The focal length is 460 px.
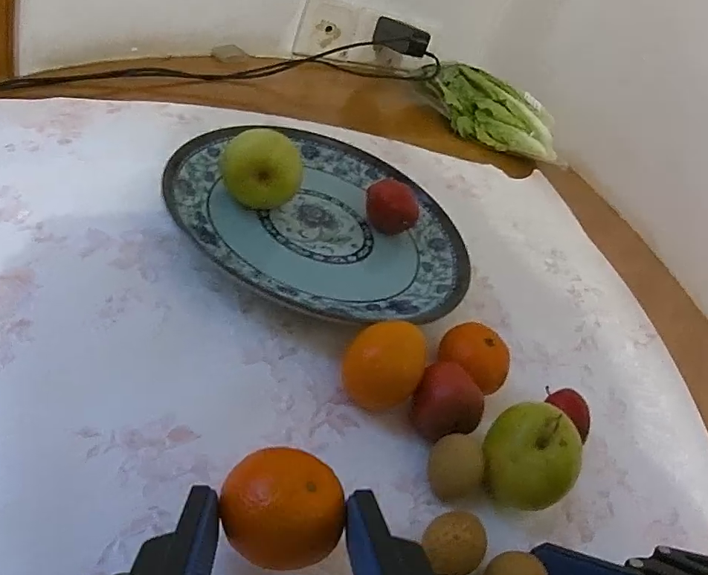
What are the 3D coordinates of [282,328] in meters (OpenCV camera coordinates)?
(-0.031, 0.018, 0.197)

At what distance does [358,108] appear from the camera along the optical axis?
0.465 meters

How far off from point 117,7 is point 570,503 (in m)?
0.534

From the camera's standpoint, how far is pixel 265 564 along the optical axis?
10.1cm

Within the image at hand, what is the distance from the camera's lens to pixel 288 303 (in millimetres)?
182

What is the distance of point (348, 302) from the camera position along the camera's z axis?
217 millimetres

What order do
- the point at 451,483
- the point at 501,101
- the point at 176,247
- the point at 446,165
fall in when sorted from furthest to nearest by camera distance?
1. the point at 501,101
2. the point at 446,165
3. the point at 176,247
4. the point at 451,483

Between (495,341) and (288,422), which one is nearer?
(288,422)

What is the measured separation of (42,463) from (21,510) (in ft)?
0.058

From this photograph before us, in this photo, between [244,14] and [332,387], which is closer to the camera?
[332,387]

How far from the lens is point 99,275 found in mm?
178

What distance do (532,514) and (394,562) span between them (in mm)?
132

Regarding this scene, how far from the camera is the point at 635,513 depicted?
0.210 m

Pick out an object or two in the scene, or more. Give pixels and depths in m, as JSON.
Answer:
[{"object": "blue patterned plate", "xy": [340, 277], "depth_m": 0.230}, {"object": "small red fruit", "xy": [391, 206], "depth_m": 0.260}, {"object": "wall socket", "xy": [328, 29], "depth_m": 0.531}, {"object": "green apple", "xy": [260, 166], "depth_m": 0.222}]

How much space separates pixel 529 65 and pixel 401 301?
2.301ft

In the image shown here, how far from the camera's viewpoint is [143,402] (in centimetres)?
14.6

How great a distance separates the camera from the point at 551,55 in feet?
2.217

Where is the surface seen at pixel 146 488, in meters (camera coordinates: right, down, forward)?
(-0.066, 0.063, 0.125)
